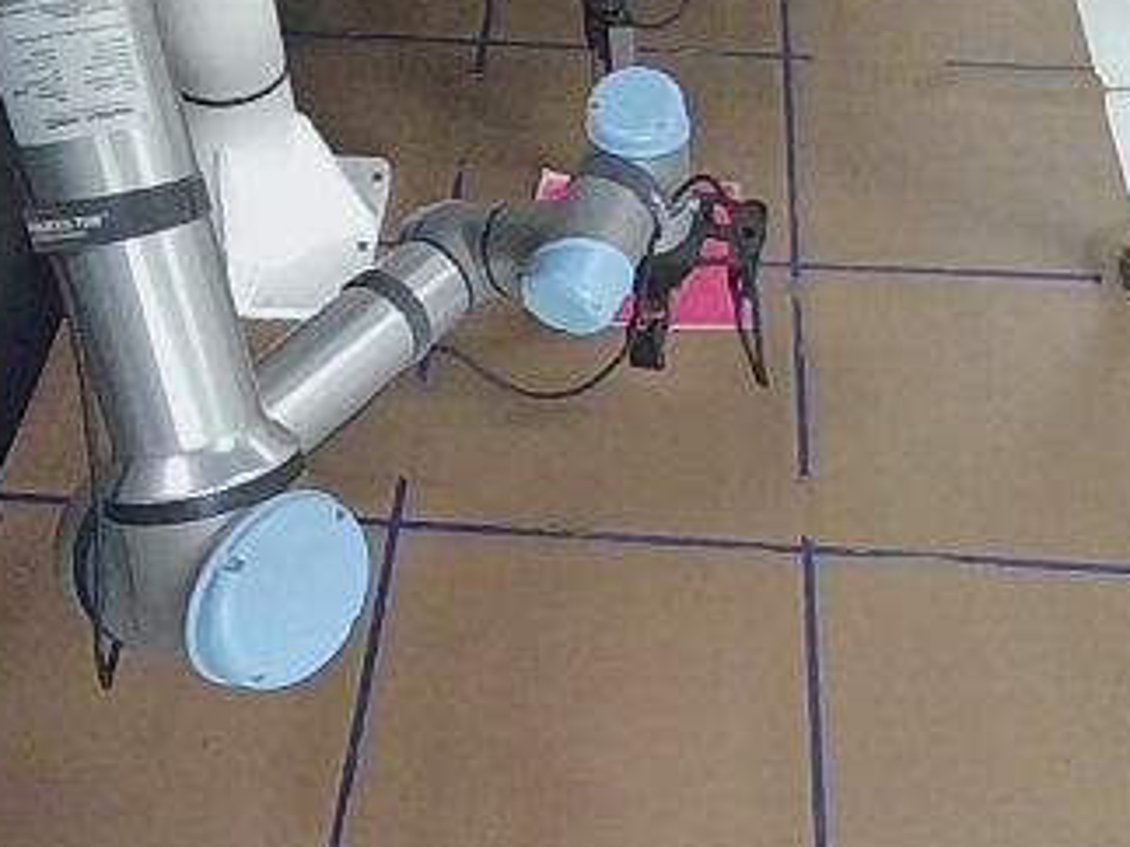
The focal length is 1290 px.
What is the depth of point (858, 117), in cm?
162.6
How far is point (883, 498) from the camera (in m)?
1.27
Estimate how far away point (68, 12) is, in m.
0.61
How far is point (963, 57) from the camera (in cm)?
170.1
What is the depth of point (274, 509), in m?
0.70
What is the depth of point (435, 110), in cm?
163.3
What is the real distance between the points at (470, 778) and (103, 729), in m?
0.33
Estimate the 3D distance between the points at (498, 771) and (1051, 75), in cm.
120.4
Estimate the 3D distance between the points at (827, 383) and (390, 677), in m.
0.56
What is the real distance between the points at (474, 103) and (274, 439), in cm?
105.4
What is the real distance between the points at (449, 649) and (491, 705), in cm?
7.1
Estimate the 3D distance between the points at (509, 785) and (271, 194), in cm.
69.3
